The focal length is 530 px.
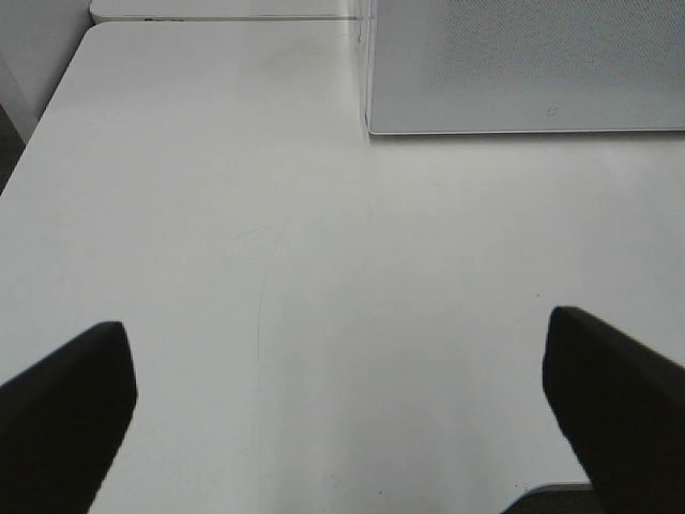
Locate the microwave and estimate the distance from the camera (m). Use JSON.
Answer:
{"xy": [524, 64], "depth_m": 0.479}

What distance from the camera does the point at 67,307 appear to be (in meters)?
0.417

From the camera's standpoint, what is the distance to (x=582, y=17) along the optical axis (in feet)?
1.465

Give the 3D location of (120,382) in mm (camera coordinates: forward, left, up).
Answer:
(115, 47, -32)

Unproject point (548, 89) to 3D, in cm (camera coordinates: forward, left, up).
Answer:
(49.8, -19.5, 13.5)

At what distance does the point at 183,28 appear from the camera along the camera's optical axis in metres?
0.698

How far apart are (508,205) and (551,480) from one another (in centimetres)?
23.7

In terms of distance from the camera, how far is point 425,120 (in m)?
0.521

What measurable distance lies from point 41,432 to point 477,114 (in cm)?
49.1

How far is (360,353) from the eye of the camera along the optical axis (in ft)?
1.281

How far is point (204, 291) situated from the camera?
0.427 metres

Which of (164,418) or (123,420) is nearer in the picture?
(123,420)

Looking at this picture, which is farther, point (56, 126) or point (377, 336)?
point (56, 126)

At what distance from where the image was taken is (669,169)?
1.679 feet

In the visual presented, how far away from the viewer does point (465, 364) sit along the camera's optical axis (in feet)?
1.261

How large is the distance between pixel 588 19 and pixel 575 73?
0.169 ft

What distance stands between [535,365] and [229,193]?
11.93 inches

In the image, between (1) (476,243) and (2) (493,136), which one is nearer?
(1) (476,243)
